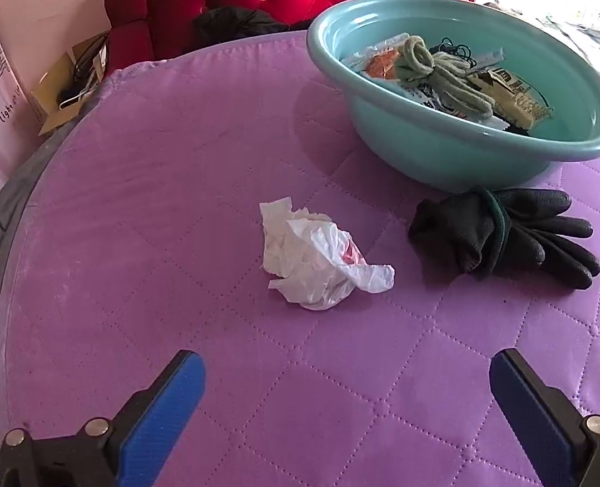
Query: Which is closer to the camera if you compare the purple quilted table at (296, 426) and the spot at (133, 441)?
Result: spot at (133, 441)
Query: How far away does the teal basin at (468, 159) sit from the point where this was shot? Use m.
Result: 0.189
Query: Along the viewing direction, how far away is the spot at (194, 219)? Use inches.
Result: 9.9
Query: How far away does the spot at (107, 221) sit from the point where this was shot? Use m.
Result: 0.256
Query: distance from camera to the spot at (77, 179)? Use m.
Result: 0.287
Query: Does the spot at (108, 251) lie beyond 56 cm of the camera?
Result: Nope
